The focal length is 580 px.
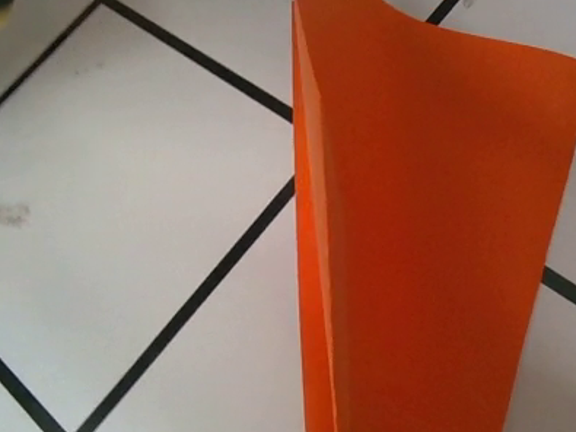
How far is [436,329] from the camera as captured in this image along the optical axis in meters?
0.125

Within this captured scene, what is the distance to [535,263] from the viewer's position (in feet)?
0.415

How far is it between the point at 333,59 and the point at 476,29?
4.0 centimetres

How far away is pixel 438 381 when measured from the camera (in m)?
0.121

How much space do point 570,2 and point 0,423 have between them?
0.184m

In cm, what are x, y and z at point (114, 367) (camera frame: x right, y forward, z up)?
(-4.3, 14.4, -3.8)

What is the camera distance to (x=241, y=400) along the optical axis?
132mm

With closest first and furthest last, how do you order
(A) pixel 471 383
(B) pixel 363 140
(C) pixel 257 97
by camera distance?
(A) pixel 471 383 < (B) pixel 363 140 < (C) pixel 257 97

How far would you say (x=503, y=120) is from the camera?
14.2 cm

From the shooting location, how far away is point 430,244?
0.436 feet

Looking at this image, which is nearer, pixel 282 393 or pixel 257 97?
pixel 282 393

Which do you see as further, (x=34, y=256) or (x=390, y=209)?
(x=34, y=256)

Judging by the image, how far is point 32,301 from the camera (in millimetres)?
158

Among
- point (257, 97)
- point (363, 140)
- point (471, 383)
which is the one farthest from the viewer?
point (257, 97)

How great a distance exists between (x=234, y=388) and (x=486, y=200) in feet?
0.244

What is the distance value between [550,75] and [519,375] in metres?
0.077

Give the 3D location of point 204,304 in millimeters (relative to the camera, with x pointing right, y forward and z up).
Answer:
(-21, 144, -22)

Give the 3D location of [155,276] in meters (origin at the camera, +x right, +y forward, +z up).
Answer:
(-0.034, 0.151, -0.016)

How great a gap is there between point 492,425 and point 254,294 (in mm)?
63

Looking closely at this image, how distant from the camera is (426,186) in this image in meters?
0.139

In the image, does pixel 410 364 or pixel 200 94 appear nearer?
pixel 410 364

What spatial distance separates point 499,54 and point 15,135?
0.144 m

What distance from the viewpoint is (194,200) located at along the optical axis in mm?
158
